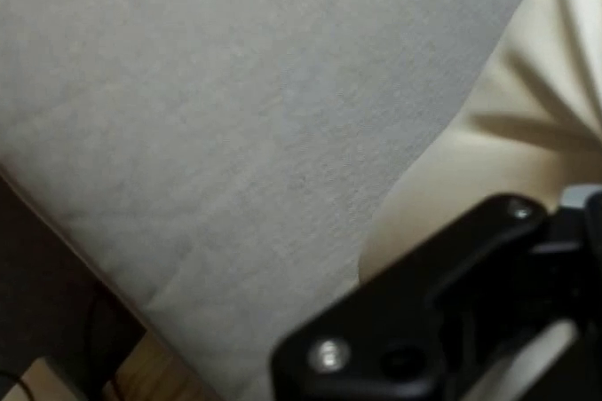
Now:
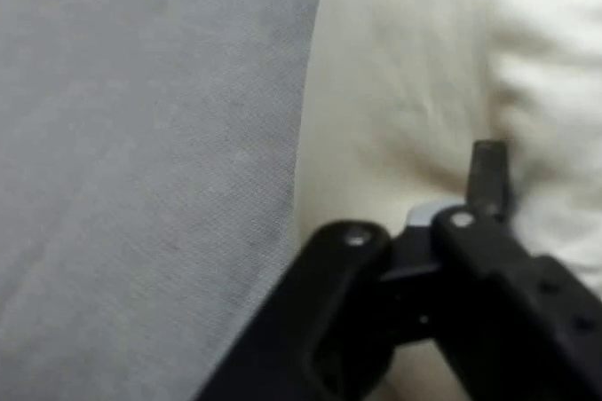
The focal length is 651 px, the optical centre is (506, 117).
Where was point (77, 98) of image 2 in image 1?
[417, 136]
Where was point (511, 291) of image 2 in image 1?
on the gripper
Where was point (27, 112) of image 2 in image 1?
[367, 132]
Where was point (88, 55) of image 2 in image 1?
[437, 99]
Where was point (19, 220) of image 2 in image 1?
[336, 230]
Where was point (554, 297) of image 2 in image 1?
on the gripper
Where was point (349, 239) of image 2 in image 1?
on the gripper
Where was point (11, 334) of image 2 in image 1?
hidden
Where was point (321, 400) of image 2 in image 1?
on the gripper
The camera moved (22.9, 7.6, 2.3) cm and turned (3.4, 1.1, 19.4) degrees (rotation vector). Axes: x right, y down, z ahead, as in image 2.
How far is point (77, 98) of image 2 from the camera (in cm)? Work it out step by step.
In image 1: (417, 136)
Lens distortion: small
Corrected for the turn = (417, 136) rotated by (-3.4, -1.1, -19.4) degrees = (422, 205)
Parallax in x = 422 - 77 = 345 px
Pixels from centre = 422 - 506 = -84 px
Depth = (focal length * move right - pixels from centre * move ahead) / parallax = (651 * 22.9 - (-84) * 2.3) / 345 = (14907.9 - (-193.2)) / 345 = 15101.1 / 345 = 43.8 cm
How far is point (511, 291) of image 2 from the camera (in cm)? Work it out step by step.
In image 1: it moves with the camera, so can't triangulate
Depth by eye ≈ 9.2 cm
